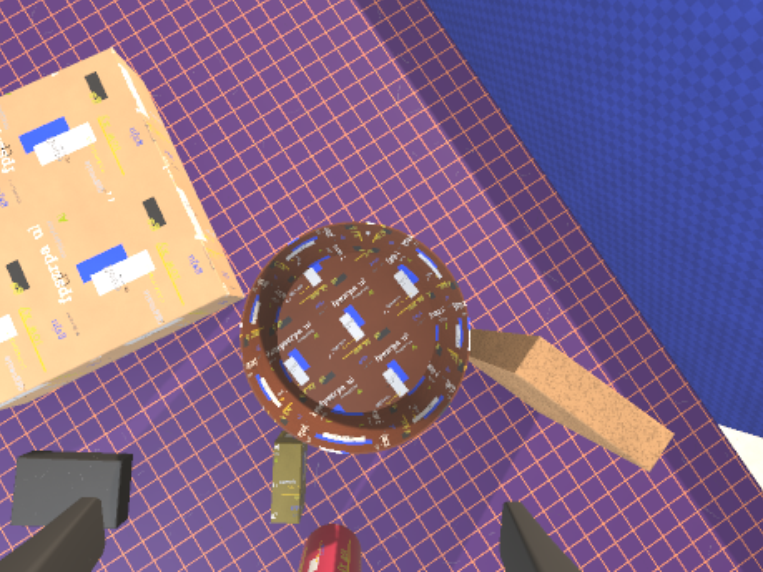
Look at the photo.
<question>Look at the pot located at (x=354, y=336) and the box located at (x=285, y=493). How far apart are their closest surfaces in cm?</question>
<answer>Around 2 cm</answer>
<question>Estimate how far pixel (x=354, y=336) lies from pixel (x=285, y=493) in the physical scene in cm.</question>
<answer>Around 15 cm</answer>
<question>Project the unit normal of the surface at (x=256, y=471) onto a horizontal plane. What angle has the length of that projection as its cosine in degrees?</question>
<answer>Around 90°</answer>
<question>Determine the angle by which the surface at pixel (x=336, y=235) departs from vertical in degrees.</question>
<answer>Around 6°</answer>
